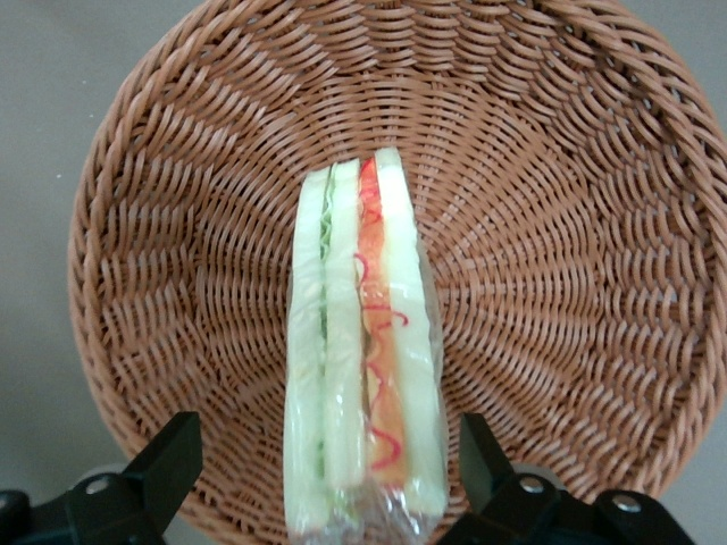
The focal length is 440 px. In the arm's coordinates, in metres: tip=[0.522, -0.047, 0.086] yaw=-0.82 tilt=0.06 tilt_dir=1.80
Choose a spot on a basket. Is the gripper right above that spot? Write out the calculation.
Basket: at (568, 227)
Spot straight below the gripper: (334, 419)
Gap right in the image ≈ 0.112 m
Gap up in the image ≈ 0.068 m
Image right, in the arm's axes = (cos(yaw), sin(yaw)) = (cos(-0.82), sin(-0.82)) = (0.682, -0.731)
Image up, in the arm's axes = (-sin(yaw), cos(yaw)) = (0.731, 0.682)
Move = gap right * image right + gap up * image up = 0.112 * (0.682, -0.731) + 0.068 * (0.731, 0.682) = (0.126, -0.035) m
Goal = tip + move = (0.522, -0.047) + (0.126, -0.035) = (0.648, -0.082) m
Length of the move = sqrt(0.126^2 + (-0.035)^2) = 0.131 m
Lined up (within 0.02 m)? 0.131 >= 0.02, so no
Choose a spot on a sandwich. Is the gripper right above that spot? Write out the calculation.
Sandwich: at (361, 352)
Spot straight below the gripper: (334, 419)
Gap right in the image ≈ 0.011 m
Gap up in the image ≈ 0.029 m
Image right, in the arm's axes = (cos(yaw), sin(yaw)) = (cos(-0.82), sin(-0.82)) = (0.682, -0.731)
Image up, in the arm's axes = (-sin(yaw), cos(yaw)) = (0.731, 0.682)
Move = gap right * image right + gap up * image up = 0.011 * (0.682, -0.731) + 0.029 * (0.731, 0.682) = (0.029, 0.012) m
Goal = tip + move = (0.522, -0.047) + (0.029, 0.012) = (0.551, -0.035) m
Length of the move = sqrt(0.029^2 + 0.012^2) = 0.031 m
Lined up (within 0.02 m)? 0.031 >= 0.02, so no
